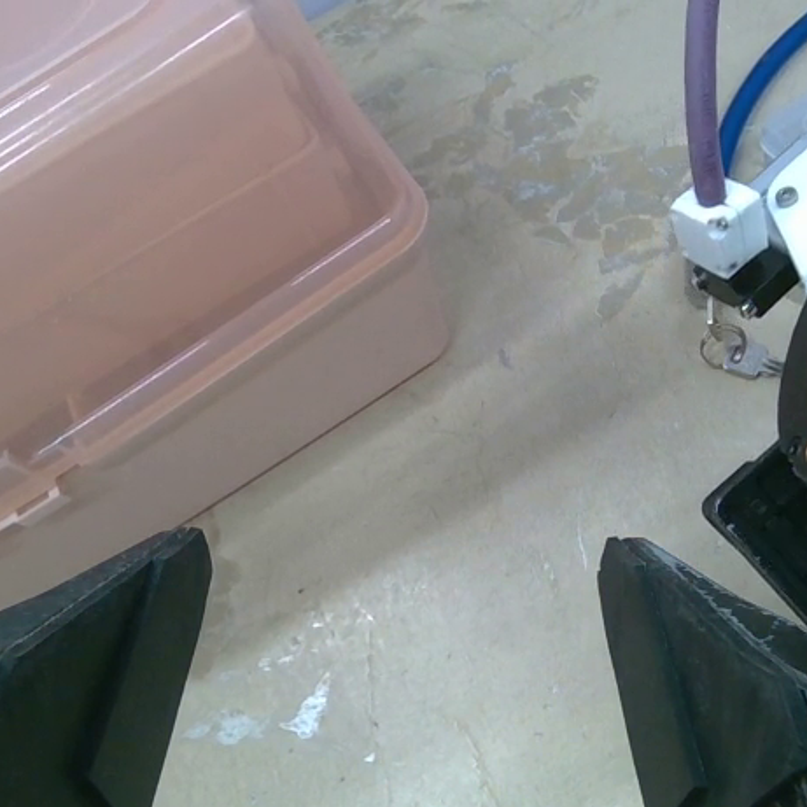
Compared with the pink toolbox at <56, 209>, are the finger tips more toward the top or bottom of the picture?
The finger tips are nearer the bottom of the picture than the pink toolbox at <56, 209>.

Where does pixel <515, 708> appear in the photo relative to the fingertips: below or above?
In the photo, pixel <515, 708> is below the fingertips.

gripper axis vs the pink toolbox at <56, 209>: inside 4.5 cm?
no

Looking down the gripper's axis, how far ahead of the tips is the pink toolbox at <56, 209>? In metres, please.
0.120 m or so.

